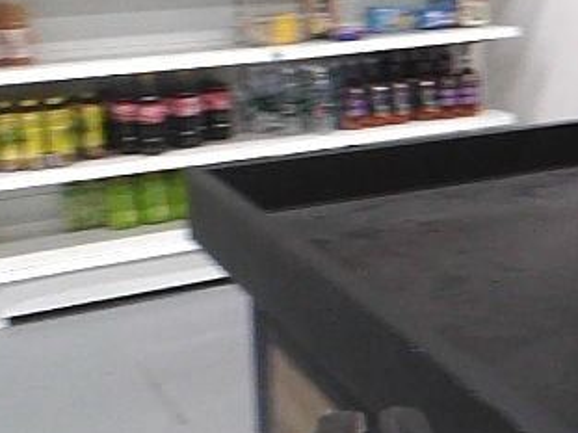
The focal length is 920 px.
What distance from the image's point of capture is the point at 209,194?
1.110 meters

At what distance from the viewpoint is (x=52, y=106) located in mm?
2799

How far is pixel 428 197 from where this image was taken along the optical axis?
51.37 inches

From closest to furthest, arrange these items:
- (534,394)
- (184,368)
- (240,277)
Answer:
(534,394)
(240,277)
(184,368)

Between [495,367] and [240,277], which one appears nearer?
[495,367]

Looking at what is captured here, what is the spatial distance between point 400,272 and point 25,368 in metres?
1.679

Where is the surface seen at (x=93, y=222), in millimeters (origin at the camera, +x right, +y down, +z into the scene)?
(-633, 21, 3070)

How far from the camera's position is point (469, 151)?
1.381m

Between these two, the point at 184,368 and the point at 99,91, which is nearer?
the point at 184,368

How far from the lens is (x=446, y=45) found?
3.285m

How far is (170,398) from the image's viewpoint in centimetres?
221.3

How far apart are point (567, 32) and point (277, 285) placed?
2.469 m

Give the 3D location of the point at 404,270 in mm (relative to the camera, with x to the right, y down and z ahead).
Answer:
(128, 60, 1016)

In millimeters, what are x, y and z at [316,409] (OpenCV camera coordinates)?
(32, 226, 1065)

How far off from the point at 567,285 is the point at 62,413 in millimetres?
1529

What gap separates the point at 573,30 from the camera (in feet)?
10.043

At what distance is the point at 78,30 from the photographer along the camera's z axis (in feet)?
9.769

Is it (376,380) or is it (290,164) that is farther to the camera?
(290,164)

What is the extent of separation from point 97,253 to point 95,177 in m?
0.285

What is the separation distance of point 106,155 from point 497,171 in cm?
175.6

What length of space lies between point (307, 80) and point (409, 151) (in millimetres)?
1800

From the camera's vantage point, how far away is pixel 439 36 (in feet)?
10.142

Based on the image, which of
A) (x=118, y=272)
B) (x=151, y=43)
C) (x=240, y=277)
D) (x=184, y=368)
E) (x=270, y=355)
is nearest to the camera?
(x=240, y=277)
